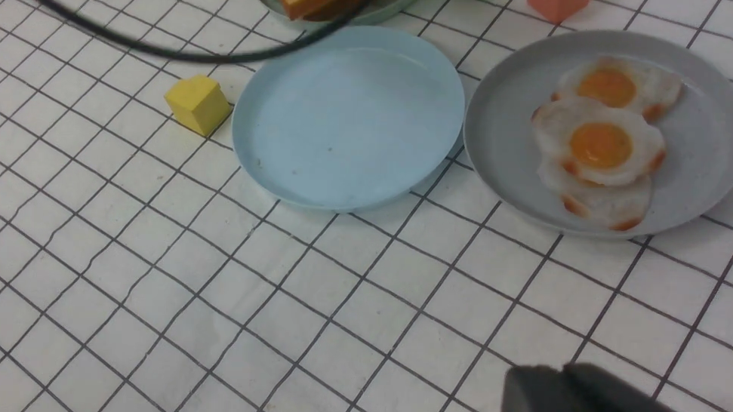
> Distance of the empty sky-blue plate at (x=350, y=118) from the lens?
55.9 cm.
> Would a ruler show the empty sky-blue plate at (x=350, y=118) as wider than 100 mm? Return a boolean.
True
